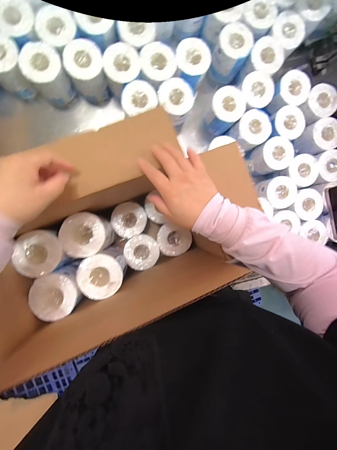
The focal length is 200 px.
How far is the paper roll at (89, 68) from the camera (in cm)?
56.2
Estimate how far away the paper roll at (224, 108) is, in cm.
60.6
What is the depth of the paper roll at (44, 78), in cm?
53.9
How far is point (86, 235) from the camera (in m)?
0.428
